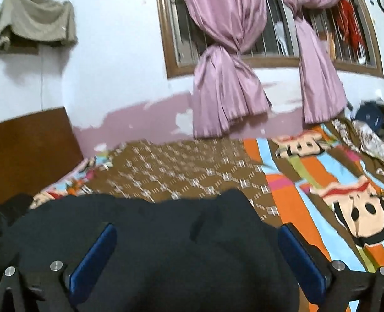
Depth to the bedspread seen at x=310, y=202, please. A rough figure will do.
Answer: about 408 millimetres
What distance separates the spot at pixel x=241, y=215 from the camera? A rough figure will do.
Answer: about 278 millimetres
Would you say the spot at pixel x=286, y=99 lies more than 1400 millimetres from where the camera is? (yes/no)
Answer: no
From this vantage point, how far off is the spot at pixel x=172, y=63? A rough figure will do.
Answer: about 1166 millimetres
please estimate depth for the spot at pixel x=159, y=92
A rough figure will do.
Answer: about 1238 millimetres
